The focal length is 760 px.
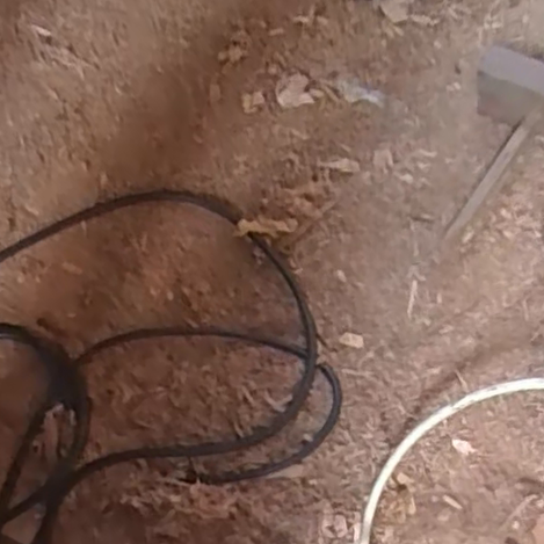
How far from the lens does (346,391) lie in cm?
66.7

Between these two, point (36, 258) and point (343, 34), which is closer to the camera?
point (36, 258)

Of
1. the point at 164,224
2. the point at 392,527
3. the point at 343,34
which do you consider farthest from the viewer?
the point at 343,34

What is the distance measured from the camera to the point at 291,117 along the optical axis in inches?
32.02

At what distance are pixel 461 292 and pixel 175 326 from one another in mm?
268

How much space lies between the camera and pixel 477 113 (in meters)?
0.80

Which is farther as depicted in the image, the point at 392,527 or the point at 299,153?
the point at 299,153

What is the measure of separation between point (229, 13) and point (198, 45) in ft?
0.19

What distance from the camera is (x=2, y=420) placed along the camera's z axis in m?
0.69

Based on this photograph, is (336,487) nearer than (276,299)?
Yes

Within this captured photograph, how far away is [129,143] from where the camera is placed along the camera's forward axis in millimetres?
807

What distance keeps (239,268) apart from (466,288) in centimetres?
21.8

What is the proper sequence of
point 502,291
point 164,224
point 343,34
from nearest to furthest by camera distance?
point 502,291 < point 164,224 < point 343,34

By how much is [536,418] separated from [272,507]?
24.1cm

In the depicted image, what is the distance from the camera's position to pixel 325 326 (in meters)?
0.69

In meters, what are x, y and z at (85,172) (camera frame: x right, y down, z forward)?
(-0.191, -0.102, 0.797)

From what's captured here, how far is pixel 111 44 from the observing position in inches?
33.45

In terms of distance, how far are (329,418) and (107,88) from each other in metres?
0.44

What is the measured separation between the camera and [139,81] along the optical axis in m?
0.84

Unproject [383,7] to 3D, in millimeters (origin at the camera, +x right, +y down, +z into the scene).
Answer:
(130, -305, 887)

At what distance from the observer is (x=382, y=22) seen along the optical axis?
870 millimetres

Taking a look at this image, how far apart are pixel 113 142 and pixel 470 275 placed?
0.39 metres

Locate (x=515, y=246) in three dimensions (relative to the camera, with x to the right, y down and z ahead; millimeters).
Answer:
(231, -24, 707)
